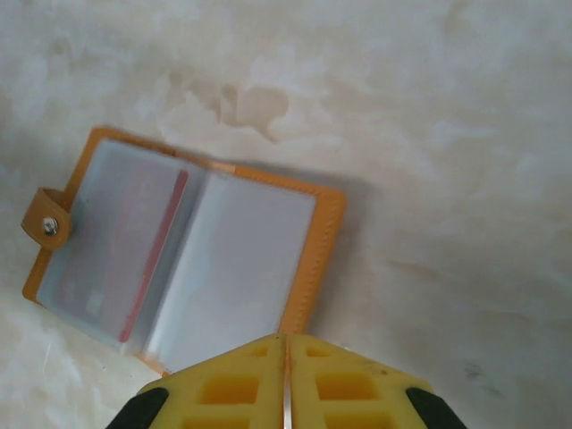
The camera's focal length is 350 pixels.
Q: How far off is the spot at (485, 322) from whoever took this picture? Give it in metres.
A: 0.141 m.
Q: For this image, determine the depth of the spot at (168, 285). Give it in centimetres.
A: 16.3 cm.
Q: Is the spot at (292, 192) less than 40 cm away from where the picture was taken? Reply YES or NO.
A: YES.
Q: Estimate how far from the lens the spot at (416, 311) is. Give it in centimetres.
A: 14.8 cm.
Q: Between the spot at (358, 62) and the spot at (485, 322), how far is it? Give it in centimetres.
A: 13.2 cm.
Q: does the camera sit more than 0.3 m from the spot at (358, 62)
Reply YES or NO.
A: NO.
